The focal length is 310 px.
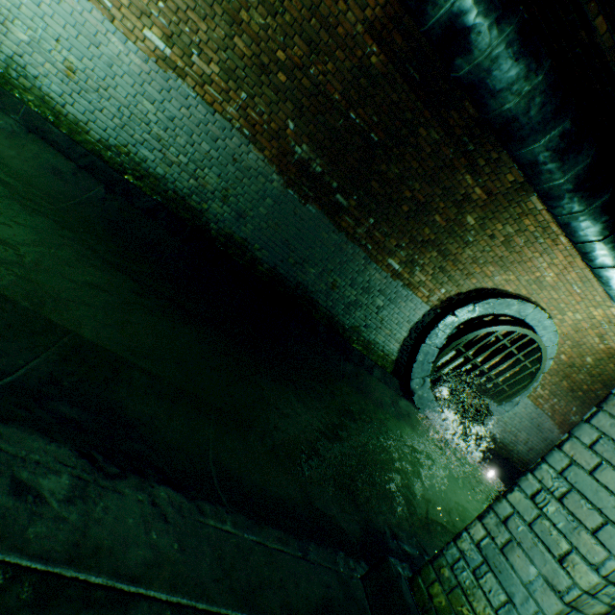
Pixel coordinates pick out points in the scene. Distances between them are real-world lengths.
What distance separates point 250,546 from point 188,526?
342mm

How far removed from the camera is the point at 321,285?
5922 millimetres

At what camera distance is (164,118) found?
455 cm

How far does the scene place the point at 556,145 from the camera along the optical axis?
9.93ft

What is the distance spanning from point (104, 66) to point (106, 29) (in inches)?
16.9

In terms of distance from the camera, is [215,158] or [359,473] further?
[215,158]

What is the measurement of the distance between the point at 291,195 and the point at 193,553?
4908 millimetres

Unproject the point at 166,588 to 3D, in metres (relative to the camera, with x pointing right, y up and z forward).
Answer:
(-0.53, -1.06, 1.16)

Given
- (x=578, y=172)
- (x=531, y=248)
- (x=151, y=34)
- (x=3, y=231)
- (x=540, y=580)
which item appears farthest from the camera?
(x=531, y=248)

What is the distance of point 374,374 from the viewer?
6758 mm

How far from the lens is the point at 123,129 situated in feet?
14.8

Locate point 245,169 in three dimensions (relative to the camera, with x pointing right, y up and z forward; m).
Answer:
(-1.00, 2.23, 4.97)

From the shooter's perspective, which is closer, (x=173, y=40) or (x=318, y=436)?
(x=318, y=436)

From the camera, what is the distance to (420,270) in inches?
241

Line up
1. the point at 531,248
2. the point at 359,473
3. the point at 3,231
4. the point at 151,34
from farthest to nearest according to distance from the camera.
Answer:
the point at 531,248 → the point at 151,34 → the point at 359,473 → the point at 3,231

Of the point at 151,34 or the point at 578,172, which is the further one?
the point at 151,34

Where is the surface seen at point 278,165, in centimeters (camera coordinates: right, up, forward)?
(-48, 232, 502)

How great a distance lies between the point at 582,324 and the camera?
6555 millimetres

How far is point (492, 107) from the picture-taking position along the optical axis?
2.97m

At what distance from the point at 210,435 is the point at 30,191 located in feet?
11.9

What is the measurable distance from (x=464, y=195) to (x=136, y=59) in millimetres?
5341

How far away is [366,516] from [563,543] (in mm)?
1952

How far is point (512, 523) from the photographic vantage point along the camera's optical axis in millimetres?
1520
